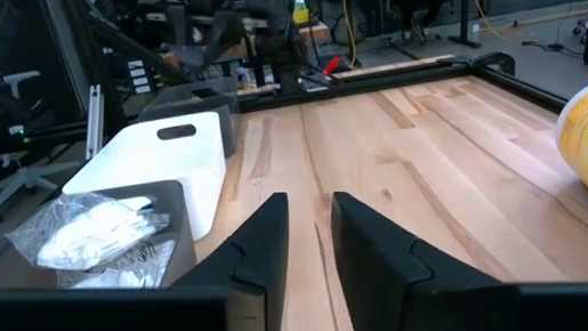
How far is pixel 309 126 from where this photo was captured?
2.089ft

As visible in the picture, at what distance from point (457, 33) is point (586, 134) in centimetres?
452.5

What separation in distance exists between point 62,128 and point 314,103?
573 mm

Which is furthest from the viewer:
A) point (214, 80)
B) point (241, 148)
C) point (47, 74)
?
point (47, 74)

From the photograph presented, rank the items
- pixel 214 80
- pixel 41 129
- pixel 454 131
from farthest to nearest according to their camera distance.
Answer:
1. pixel 41 129
2. pixel 214 80
3. pixel 454 131

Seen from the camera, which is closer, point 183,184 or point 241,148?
point 183,184

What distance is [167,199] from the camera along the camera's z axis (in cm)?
34.3

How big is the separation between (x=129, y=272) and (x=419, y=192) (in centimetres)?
29.6

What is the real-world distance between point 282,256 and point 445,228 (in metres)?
0.311

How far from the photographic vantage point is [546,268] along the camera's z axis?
0.962 feet

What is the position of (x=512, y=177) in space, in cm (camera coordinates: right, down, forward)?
(23.5, 1.3, 40.8)

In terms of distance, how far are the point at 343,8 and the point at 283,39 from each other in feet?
11.414

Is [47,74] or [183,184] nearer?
[183,184]

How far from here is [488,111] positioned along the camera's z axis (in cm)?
57.3

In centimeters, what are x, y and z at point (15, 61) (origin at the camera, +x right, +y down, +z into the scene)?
(-238.8, -89.5, 306.4)

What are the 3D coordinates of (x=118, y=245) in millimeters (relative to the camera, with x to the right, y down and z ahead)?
(-135, 62, 283)

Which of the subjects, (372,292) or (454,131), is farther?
(454,131)

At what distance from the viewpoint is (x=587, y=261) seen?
0.293 m

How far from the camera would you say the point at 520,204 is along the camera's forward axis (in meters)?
0.365

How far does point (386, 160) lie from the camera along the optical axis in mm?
485

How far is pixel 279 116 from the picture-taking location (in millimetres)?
699

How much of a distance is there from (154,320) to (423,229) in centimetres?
35.0

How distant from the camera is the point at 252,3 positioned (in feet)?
1.567
